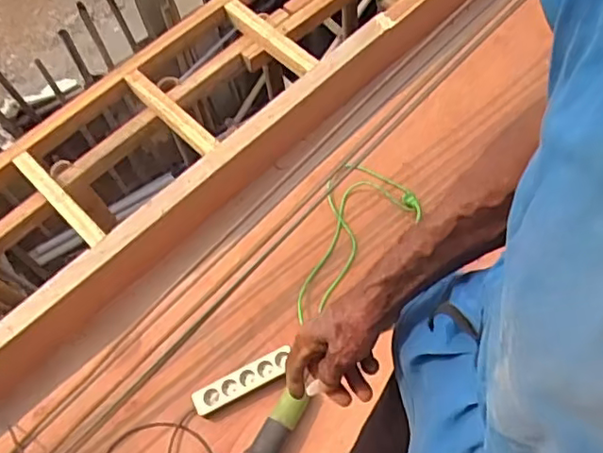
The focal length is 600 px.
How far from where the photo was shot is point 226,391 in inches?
54.15

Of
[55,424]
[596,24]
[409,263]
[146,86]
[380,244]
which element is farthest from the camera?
[146,86]

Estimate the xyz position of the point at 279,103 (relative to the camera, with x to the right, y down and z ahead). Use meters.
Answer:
(-0.065, -0.369, 1.785)

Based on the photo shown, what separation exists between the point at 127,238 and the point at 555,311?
1.51 m

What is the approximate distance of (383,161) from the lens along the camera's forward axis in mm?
1581

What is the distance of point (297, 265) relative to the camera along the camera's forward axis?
4.996 ft

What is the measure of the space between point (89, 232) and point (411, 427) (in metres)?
1.31

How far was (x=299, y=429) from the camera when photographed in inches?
52.44

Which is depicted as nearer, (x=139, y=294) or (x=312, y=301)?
(x=312, y=301)

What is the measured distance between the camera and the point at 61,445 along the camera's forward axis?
135.2cm

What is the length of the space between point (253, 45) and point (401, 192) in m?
0.79

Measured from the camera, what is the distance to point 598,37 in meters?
0.22

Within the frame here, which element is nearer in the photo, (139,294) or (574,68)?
(574,68)

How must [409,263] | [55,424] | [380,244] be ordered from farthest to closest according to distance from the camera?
[380,244]
[55,424]
[409,263]

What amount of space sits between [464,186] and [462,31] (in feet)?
4.22

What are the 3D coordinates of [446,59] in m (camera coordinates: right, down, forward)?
(0.381, -0.436, 1.557)

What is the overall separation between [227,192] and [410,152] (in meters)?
0.58

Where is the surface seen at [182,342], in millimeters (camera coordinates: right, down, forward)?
(-286, 278, 1443)

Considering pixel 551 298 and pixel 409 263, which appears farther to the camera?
pixel 409 263

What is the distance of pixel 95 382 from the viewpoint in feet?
4.64

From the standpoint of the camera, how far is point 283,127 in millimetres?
1883

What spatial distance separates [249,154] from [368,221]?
1.541 feet

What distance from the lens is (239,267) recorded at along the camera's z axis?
4.831 ft
